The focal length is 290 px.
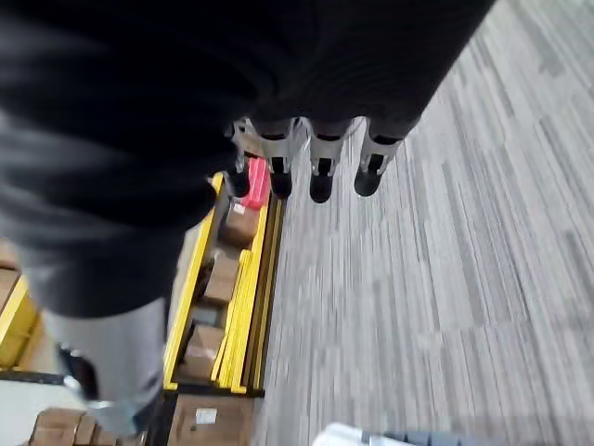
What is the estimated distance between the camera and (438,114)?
1023mm

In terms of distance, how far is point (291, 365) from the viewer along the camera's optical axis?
1.529 metres

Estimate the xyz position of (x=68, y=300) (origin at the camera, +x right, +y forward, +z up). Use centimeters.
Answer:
(-4.8, 6.6, -1.4)

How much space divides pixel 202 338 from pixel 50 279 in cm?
186.6

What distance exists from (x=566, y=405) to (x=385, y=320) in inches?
19.98

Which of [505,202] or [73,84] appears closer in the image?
[73,84]

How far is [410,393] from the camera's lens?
2.808 ft

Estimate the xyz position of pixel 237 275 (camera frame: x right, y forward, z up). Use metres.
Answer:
(-0.309, 2.006, -0.257)

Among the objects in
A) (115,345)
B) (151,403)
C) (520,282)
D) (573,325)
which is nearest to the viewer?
(115,345)

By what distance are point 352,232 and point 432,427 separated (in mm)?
760

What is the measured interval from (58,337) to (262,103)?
0.254ft

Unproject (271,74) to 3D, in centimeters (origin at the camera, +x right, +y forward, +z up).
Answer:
(-0.2, 6.3, 3.5)

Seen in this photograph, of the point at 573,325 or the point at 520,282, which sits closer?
the point at 573,325

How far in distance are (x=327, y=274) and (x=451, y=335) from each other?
2.246 feet

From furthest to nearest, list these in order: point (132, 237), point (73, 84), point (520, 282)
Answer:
point (520, 282)
point (132, 237)
point (73, 84)

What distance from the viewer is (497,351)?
2.213 ft

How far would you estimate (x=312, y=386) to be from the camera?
1.317 m

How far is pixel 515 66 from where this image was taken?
80.1cm

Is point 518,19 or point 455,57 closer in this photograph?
point 455,57

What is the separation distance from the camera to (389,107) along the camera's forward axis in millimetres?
87

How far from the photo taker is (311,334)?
55.95 inches

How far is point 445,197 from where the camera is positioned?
0.915m

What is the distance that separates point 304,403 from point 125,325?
1.460m
